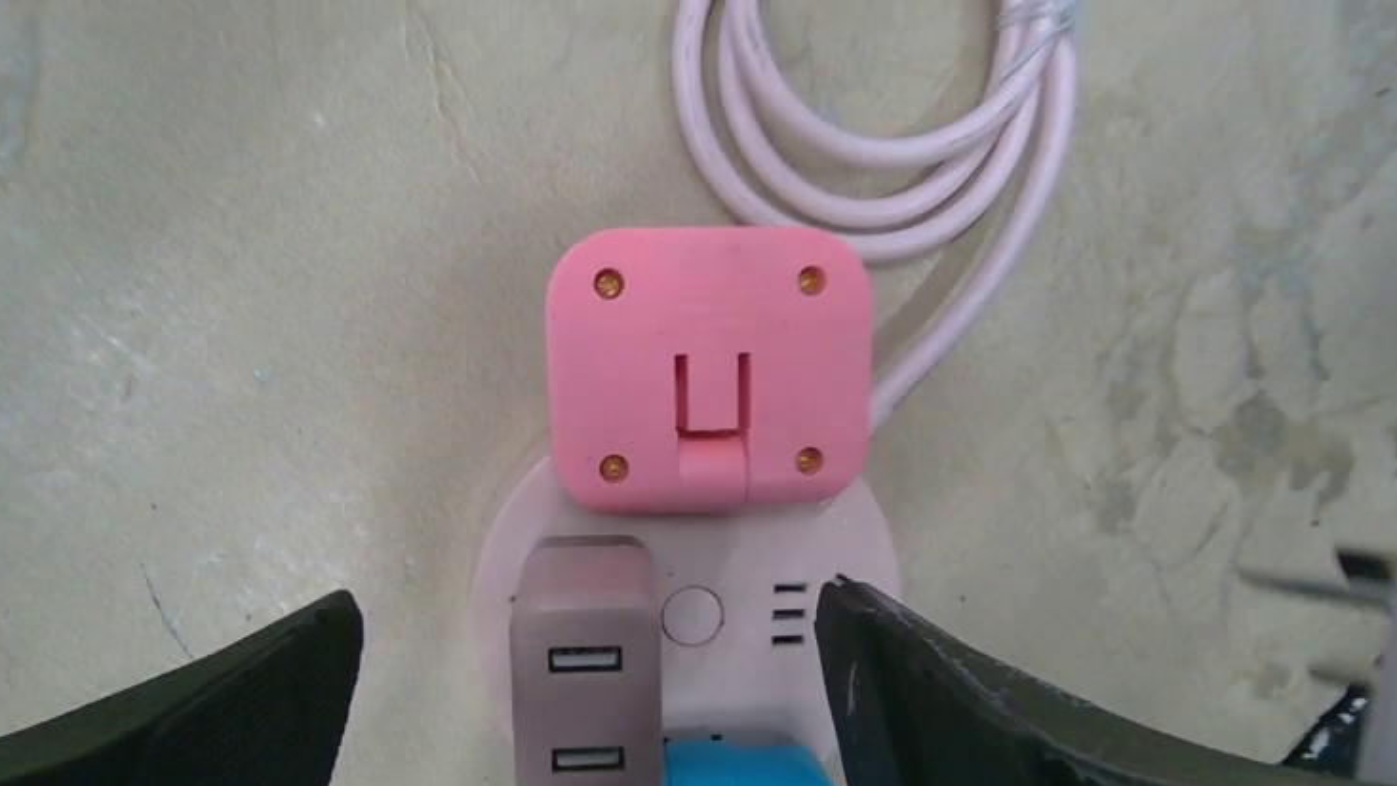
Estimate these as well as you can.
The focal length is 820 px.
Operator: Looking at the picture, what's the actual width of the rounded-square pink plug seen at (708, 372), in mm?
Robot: 64 mm
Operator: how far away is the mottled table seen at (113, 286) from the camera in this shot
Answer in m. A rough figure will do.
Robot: 0.18 m
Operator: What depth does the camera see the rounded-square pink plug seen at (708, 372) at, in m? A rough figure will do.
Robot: 0.16 m
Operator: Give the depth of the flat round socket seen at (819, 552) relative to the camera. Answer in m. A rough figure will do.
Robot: 0.19 m
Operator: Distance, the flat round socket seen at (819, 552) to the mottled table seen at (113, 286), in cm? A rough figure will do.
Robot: 17 cm
